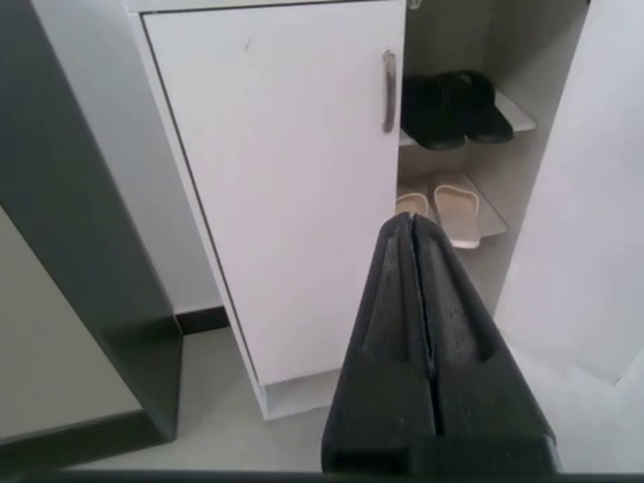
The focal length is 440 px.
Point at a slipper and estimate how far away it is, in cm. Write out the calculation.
Position in the image: (455, 200)
Edge pixels: (436, 211), (476, 211)
Apparent span = 476 − 436 = 40 px
Real span ≈ 7.4 cm
Distance from the camera = focal length × real span ÷ apparent span = 440 × 7.4 ÷ 40 = 81.4 cm
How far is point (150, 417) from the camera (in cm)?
75.8
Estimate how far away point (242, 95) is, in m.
0.445
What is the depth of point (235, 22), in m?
0.399
